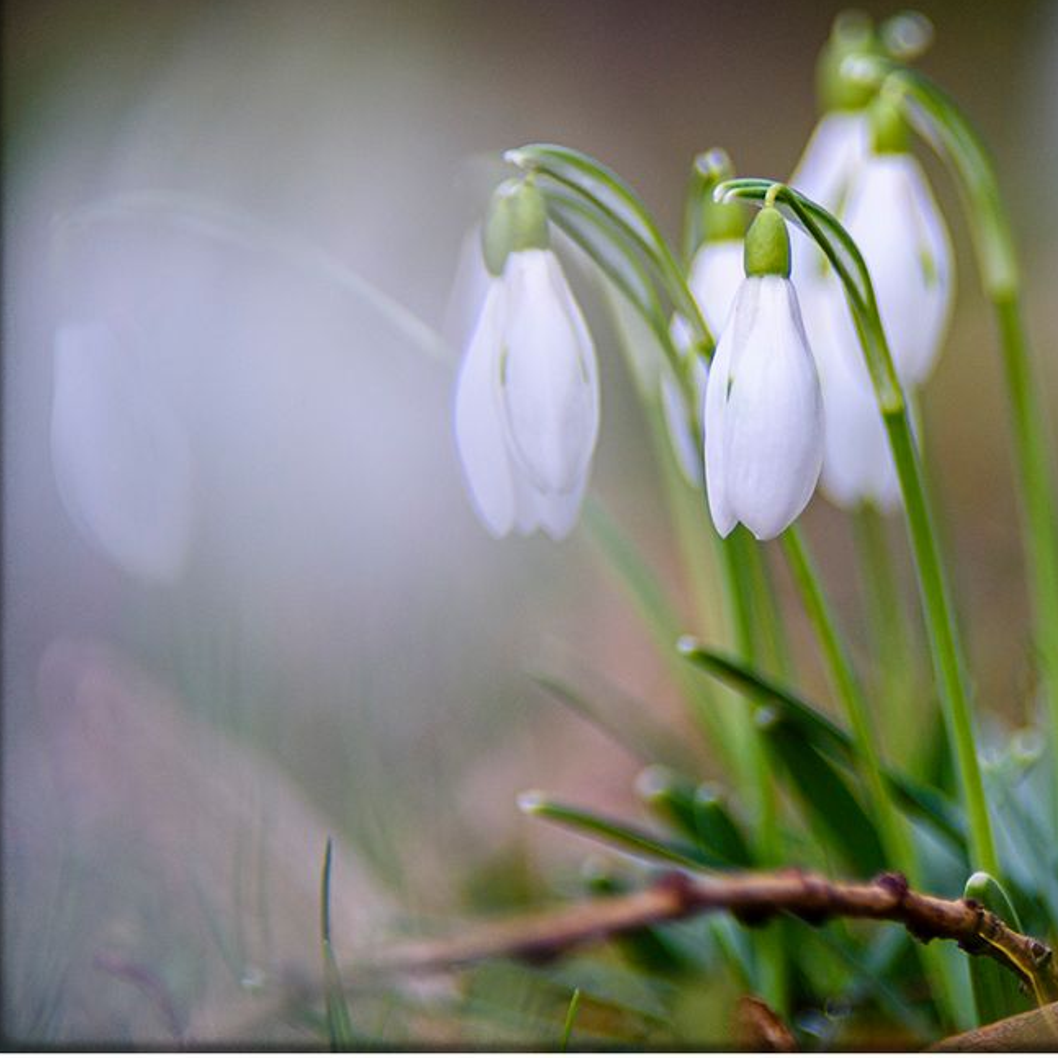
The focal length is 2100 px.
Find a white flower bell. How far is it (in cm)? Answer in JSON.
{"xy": [525, 380], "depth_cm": 16.2}
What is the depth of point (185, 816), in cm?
24.5
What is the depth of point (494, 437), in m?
0.166
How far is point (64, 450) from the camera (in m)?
0.195
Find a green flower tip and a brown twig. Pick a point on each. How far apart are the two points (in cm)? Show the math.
Green flower tip: pixel (838, 59), depth ≈ 19.4 cm
Brown twig: pixel (748, 910), depth ≈ 14.1 cm
Offset in the image plane ≈ 6.9 cm
Depth offset = 19.4 - 14.1 = 5.3 cm
Straight-line distance = √(offset in the image plane² + depth offset²) = √(6.9² + 5.3²) = 8.7 cm
